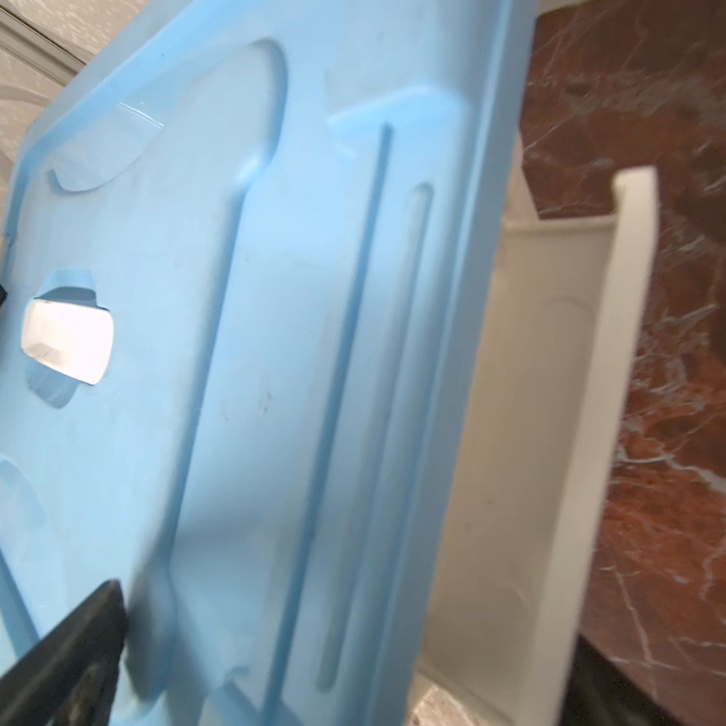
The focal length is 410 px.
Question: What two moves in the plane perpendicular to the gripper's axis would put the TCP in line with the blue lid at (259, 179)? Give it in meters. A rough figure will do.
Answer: Left: 0.01 m, up: 0.08 m

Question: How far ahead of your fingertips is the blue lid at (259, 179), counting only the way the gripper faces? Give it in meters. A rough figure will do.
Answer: 0.04 m

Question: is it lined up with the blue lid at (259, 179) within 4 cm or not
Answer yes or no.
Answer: No

